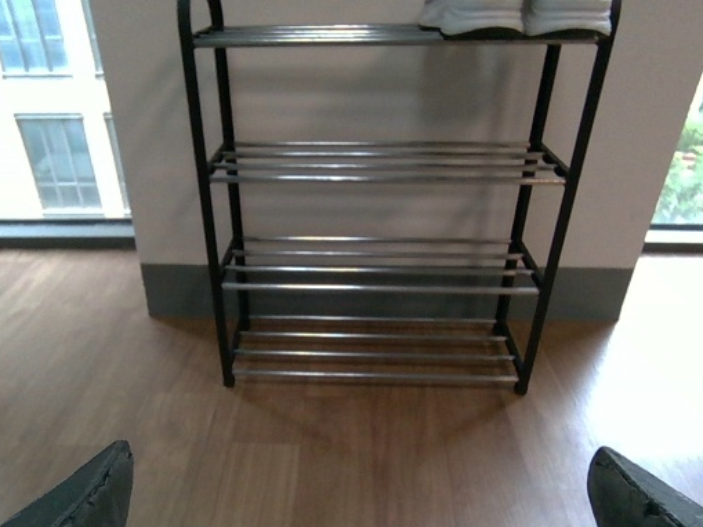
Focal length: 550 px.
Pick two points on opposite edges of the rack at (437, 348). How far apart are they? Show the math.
Physical size ≈ 51.3 cm
Opposite edges: (200, 197), (575, 197)
Size in pixels = 575 - 200 = 375 px
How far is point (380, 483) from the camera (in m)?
0.746
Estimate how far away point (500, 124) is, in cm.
90.4
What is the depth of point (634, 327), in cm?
108.7
